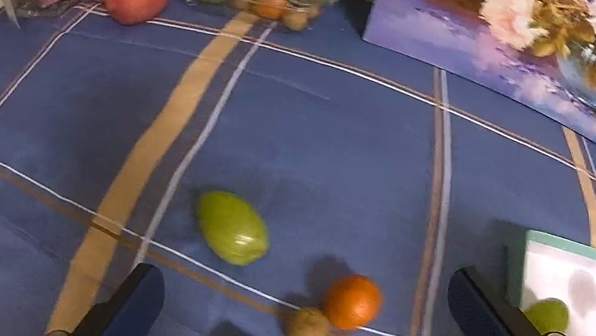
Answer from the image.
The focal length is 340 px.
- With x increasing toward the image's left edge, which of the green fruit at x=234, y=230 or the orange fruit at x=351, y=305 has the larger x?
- The green fruit
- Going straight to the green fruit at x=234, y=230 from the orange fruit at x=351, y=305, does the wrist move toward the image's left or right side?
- Left
